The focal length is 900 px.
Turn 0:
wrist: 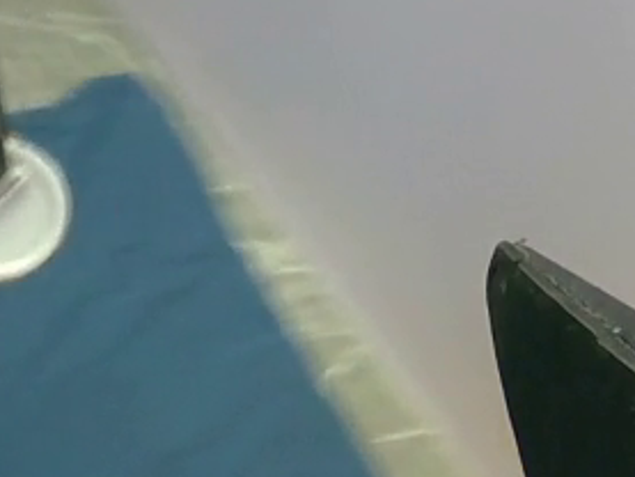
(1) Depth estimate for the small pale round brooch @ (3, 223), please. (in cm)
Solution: 25.6
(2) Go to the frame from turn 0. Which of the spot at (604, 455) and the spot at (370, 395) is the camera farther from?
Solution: spot at (370, 395)
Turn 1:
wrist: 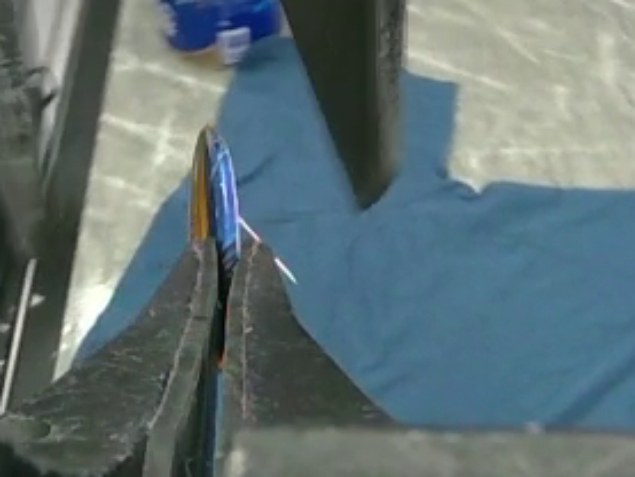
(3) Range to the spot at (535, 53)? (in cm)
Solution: 72.8
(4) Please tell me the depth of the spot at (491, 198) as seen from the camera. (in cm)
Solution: 66.0
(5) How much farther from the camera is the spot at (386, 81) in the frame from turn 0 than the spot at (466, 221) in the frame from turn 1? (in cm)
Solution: 11.7
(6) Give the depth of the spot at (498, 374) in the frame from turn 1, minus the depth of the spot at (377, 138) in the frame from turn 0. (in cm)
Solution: -19.0
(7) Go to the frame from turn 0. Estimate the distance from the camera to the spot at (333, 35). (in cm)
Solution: 78.6
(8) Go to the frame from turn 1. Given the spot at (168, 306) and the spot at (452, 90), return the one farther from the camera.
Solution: spot at (452, 90)
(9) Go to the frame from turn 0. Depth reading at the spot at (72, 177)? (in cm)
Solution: 74.1
